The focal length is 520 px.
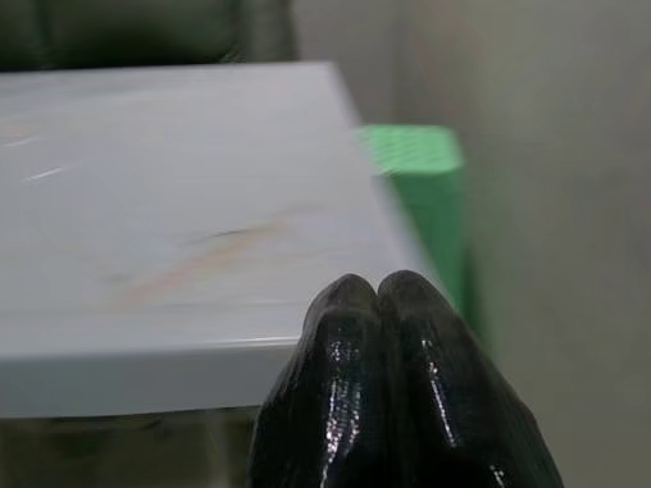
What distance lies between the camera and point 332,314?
0.247 ft

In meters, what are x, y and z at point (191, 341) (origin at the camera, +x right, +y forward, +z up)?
(-0.065, 0.252, -0.047)

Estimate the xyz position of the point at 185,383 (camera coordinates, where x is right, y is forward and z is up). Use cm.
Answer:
(-7.0, 25.8, -7.0)

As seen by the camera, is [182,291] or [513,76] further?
[513,76]

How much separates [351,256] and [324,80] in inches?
23.41

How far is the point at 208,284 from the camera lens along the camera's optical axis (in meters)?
0.295

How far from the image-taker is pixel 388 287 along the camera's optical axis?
91 mm

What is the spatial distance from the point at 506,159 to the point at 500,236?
0.140 meters

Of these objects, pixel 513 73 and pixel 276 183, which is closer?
pixel 276 183

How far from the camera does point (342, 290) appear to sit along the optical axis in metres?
0.087

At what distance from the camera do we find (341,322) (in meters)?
0.073

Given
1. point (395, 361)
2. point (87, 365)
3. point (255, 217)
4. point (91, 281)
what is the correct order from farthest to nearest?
point (255, 217)
point (91, 281)
point (87, 365)
point (395, 361)

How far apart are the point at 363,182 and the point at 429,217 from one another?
476 millimetres

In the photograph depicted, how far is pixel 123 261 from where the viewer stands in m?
0.320

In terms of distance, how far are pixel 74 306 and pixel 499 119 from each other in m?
0.864

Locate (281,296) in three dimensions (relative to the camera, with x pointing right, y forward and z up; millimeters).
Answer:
(-24, 283, -29)

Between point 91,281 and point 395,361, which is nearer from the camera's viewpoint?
point 395,361

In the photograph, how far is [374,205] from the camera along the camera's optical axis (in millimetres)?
392

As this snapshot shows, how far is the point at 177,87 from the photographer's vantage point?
0.889 meters

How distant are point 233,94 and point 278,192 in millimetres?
494

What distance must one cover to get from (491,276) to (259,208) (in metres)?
0.719

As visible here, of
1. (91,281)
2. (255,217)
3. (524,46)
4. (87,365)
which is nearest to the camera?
(87,365)

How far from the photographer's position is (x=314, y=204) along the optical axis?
39.5 cm
